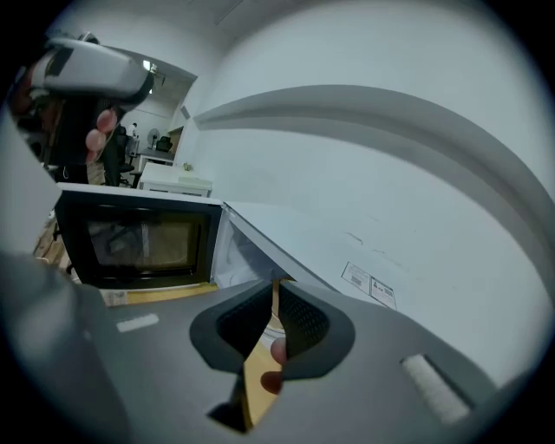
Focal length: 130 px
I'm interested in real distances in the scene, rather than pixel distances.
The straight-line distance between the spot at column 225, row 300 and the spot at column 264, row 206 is 31 cm.
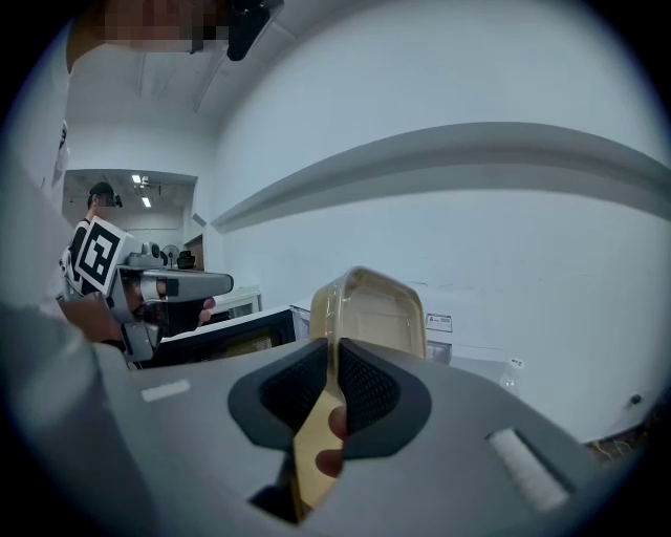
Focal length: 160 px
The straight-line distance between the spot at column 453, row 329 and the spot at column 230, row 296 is 131 cm.
